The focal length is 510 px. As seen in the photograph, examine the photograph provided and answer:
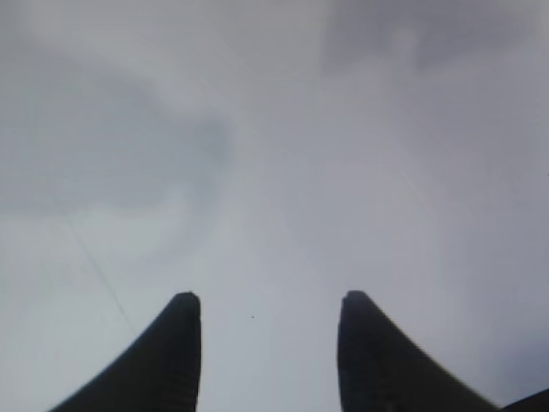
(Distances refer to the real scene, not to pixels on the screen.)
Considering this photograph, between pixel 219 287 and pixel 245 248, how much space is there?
2.4 centimetres

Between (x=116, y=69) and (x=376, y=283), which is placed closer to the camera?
(x=116, y=69)

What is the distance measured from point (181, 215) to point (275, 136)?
59 mm

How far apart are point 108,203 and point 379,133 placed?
13.3cm

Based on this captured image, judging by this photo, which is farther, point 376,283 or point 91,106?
point 376,283

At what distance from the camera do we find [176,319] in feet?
0.336

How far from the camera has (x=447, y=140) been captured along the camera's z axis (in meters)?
0.244

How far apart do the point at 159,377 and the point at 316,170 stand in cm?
17.1

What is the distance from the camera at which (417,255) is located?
255 mm

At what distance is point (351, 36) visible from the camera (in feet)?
0.760

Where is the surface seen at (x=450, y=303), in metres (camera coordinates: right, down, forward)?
(0.089, 0.049, 0.261)

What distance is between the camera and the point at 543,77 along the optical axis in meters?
0.241

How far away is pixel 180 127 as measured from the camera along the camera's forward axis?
235 millimetres

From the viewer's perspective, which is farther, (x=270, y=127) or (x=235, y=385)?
(x=235, y=385)

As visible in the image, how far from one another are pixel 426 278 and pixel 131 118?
163 mm

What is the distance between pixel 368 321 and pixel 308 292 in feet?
0.507

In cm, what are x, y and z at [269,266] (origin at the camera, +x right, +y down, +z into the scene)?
(-0.2, 3.0, 25.1)

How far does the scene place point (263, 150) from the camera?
9.43 inches

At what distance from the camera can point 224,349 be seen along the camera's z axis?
259 millimetres

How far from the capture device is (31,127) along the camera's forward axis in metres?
0.231

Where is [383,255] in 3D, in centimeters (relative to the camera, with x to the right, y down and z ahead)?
(5.4, 2.4, 25.4)
